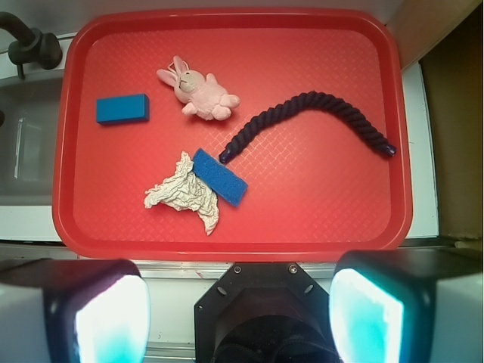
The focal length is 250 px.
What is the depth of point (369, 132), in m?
0.29
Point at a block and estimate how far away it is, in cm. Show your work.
Location: (122, 108)
Endpoints: (96, 111), (148, 107)
Span in the image = √((148 - 96)² + (111 - 107)²) = 52 px
Physical span ≈ 6.6 cm
Distance from the camera = focal length · physical span / span in the image = 250 · 6.6 / 52 = 31.7 cm
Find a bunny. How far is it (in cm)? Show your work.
Location: (198, 91)
Endpoints: (184, 103), (211, 73)
Span in the image = √((211 - 184)² + (103 - 73)²) = 40 px
Physical span ≈ 4.6 cm
Distance from the camera = focal length · physical span / span in the image = 250 · 4.6 / 40 = 28.8 cm
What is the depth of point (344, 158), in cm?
29.4
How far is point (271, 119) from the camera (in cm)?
29.7
